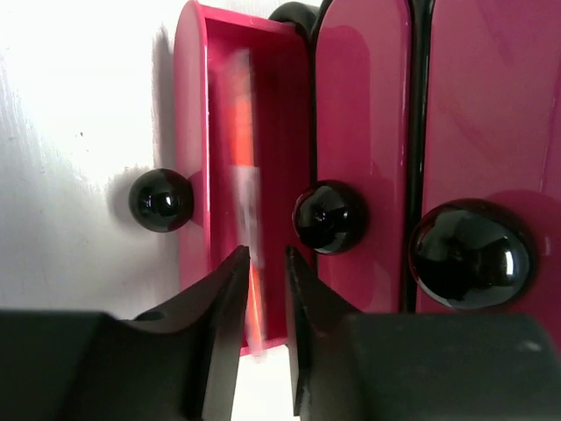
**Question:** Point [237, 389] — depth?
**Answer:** about 24.5 centimeters

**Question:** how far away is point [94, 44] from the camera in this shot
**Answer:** about 16.5 centimeters

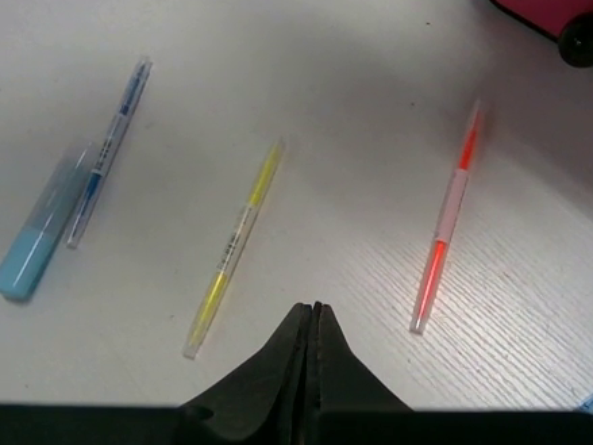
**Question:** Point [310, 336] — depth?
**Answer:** about 11.8 centimeters

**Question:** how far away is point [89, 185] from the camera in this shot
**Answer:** about 38.1 centimeters

